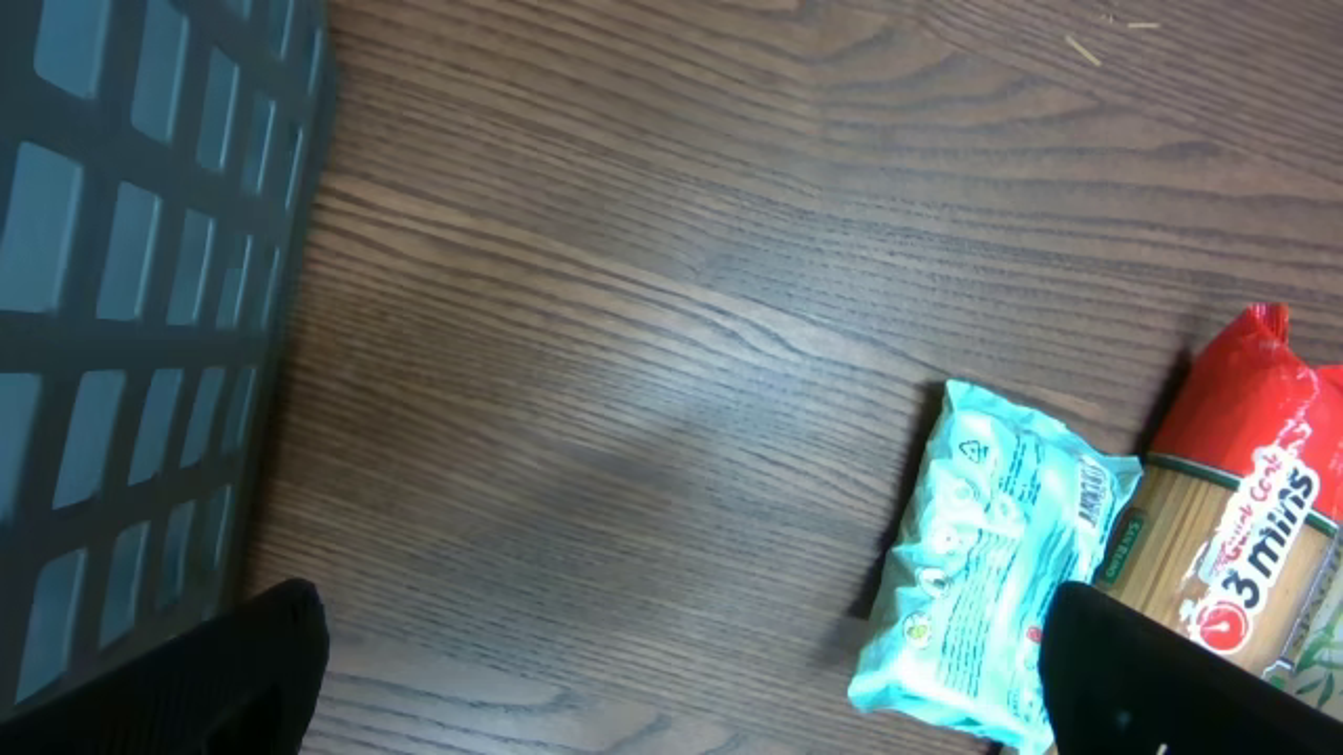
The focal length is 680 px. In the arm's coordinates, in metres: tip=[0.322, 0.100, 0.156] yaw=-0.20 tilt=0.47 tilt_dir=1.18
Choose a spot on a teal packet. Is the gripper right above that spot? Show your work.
Teal packet: at (1018, 502)
Where the gripper would land: (631, 471)
Error right in the picture ≈ 0.140 m
Error up in the picture ≈ -0.008 m
Picture right, in the arm's axes = (cos(yaw), sin(yaw)) = (cos(-0.20), sin(-0.20)) = (0.980, -0.199)
Picture up, in the arm's axes = (-sin(yaw), cos(yaw)) = (0.199, 0.980)
Move = error right × picture right + error up × picture up = 0.140 × (0.980, -0.199) + (-0.008) × (0.199, 0.980) = (0.136, -0.036) m
New position = tip + move = (0.322, 0.100) + (0.136, -0.036) = (0.458, 0.064) m
Distance to move = √(0.136² + (-0.036)²) = 0.141 m
Lined up (within 0.02 m)? 0.141 ≥ 0.02, so no
